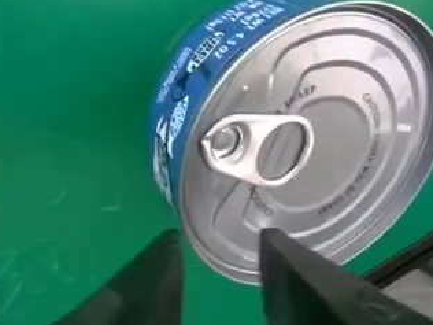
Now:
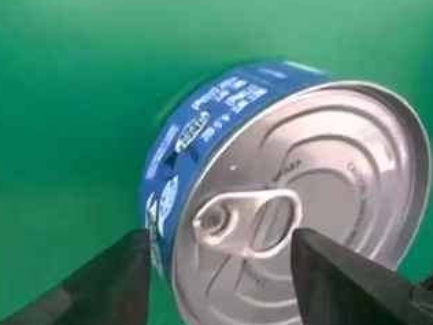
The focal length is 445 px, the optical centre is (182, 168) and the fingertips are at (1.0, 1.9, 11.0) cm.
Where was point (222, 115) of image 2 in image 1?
[236, 34]
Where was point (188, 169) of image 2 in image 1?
[199, 87]
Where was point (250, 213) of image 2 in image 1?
[260, 137]
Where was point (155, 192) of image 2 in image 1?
[165, 114]
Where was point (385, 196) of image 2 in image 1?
[400, 132]
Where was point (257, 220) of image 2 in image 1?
[267, 145]
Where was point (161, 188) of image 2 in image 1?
[171, 109]
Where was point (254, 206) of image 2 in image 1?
[265, 130]
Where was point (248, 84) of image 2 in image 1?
[265, 4]
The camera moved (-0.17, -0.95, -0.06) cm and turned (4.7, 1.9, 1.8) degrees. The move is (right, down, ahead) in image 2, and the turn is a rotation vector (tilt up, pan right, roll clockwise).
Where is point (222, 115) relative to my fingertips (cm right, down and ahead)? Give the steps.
Match in image 1: (236, 34)
Lens distortion: small
Without the rotation = (236, 34) rotated by (-4.7, -1.9, -1.8) degrees = (217, 72)
Shift in y = 72 − 115 = -43 px
Pixels from centre = 72 − 168 = -96 px
Depth = (focal length × move down − pixels from centre × move ahead) / shift = (445 × (-0.95) − (-96) × (-0.06)) / (-43) = (-422.75 − 5.76) / (-43) = -428.51 / (-43) = 10.0 cm
Right of the camera = (x − centre x) × depth / focal length = (222 − 182) × 10.0 / 445 = 0.9 cm
Down from the camera = (y − centre y) × depth / focal length = (115 − 168) × 10.0 / 445 = -1.2 cm
From the fingertips = (right, down, depth) − fingertips = (0.9, -1.2, 10.0) − (1.0, 1.9, 11.0) = (-0.1, -3.1, -1.0) cm
If I closed now, would that point be between the fingertips? no
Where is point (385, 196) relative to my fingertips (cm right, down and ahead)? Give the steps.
Match in image 1: (400, 132)
Lens distortion: small
Without the rotation = (400, 132) rotated by (-4.7, -1.9, -1.8) degrees = (381, 162)
Shift in y = 162 − 196 = -34 px
Pixels from centre = 162 − 168 = -6 px
Depth = (focal length × move down − pixels from centre × move ahead) / shift = (445 × (-0.95) − (-6) × (-0.06)) / (-34) = (-422.75 − 0.36) / (-34) = -423.11 / (-34) = 12.4 cm
Right of the camera = (x − centre x) × depth / focal length = (385 − 182) × 12.4 / 445 = 5.7 cm
Down from the camera = (y − centre y) × depth / focal length = (196 − 168) × 12.4 / 445 = 0.8 cm
From the fingertips = (right, down, depth) − fingertips = (5.7, 0.8, 12.4) − (1.0, 1.9, 11.0) = (4.7, -1.1, 1.4) cm
If I closed now, would that point be between the fingertips? no
